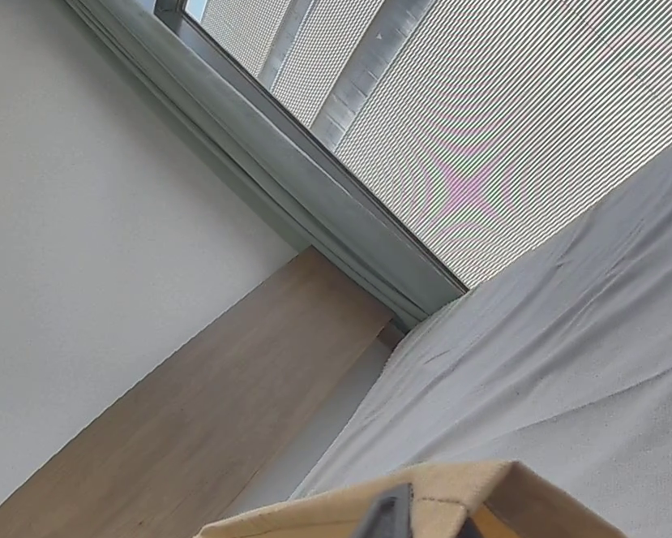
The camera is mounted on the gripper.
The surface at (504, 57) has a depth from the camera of 94.7 centimeters.
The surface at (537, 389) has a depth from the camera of 46.0 centimeters.
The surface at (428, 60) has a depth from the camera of 107.9 centimeters.
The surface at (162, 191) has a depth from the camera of 147.8 centimeters.
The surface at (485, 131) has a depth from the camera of 107.7 centimeters.
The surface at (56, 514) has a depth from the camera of 80.9 centimeters.
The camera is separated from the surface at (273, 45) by 137.9 centimeters.
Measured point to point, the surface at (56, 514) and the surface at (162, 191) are 105.7 centimeters apart.
